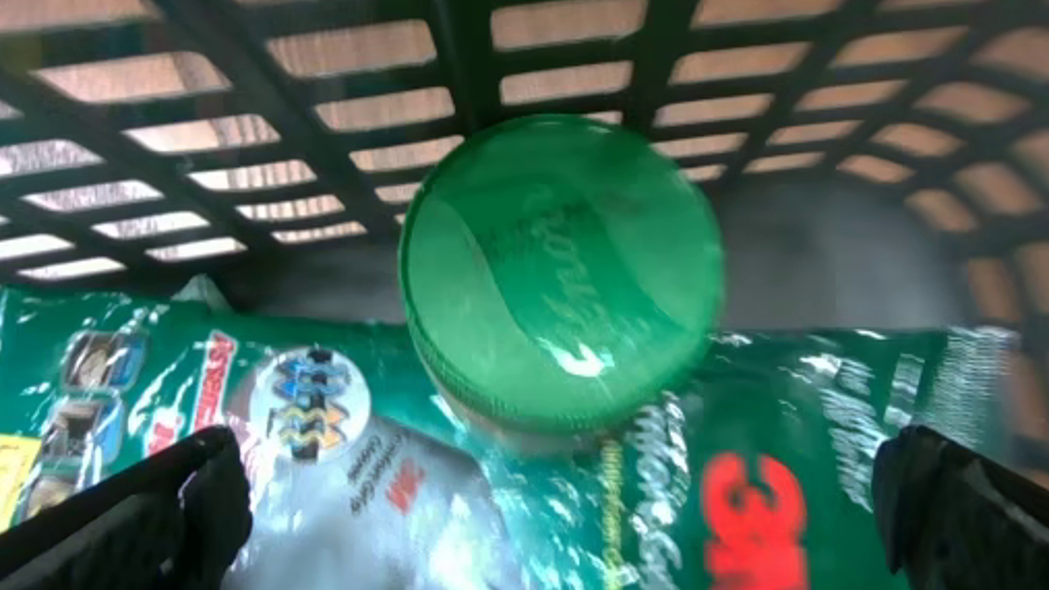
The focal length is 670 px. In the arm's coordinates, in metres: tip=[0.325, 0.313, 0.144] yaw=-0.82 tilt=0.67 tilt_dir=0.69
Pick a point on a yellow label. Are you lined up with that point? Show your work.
Yellow label: at (13, 452)
Going straight down, the gripper lands at: (560, 445)
Error right in the image ≈ -0.138 m
Error up in the image ≈ -0.008 m
Image right, in the arm's axes = (cos(yaw), sin(yaw)) = (cos(-0.82), sin(-0.82)) = (0.682, -0.731)
Image up, in the arm's axes = (-sin(yaw), cos(yaw)) = (0.731, 0.682)
Move = error right × image right + error up × image up = -0.138 × (0.682, -0.731) + (-0.008) × (0.731, 0.682) = (-0.100, 0.095) m
Goal = tip + move = (0.325, 0.313) + (-0.100, 0.095) = (0.225, 0.408) m
Length of the move = √((-0.100)² + 0.095²) = 0.138 m
Lined up (within 0.02 m)? 0.138 ≥ 0.02, so no
